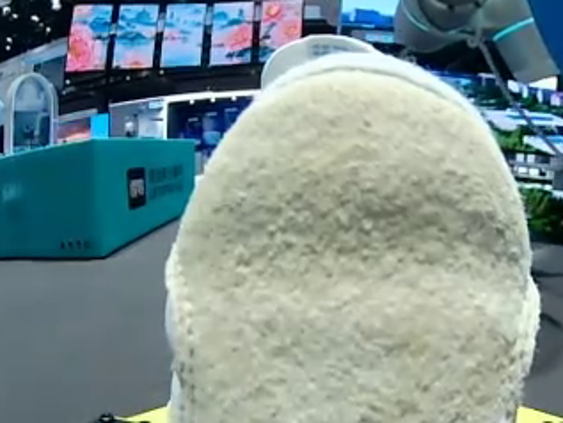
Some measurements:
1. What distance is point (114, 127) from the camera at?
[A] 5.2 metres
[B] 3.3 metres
A
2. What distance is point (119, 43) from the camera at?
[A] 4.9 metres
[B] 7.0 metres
A
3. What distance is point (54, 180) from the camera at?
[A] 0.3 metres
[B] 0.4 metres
B
